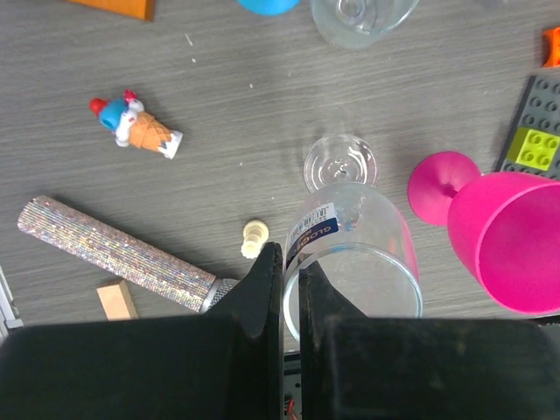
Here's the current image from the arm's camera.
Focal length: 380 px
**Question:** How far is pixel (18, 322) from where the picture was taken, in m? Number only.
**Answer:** 0.45

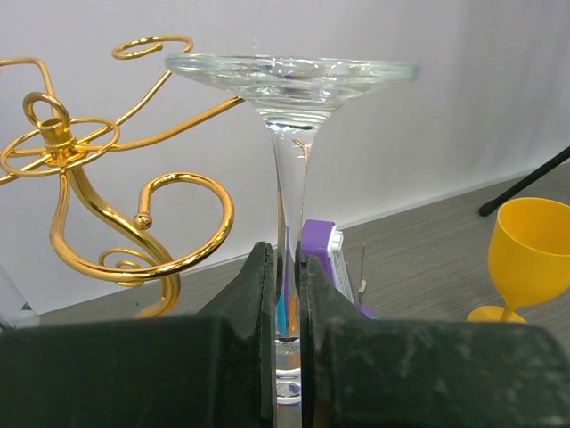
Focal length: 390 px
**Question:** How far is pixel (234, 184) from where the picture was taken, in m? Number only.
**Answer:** 0.54

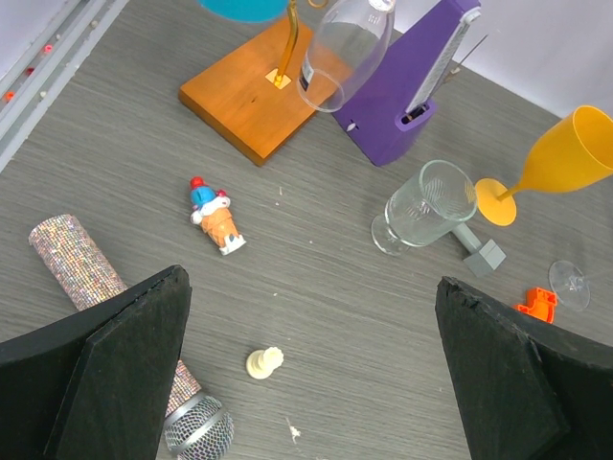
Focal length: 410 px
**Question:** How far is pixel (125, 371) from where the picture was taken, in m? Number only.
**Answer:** 0.10

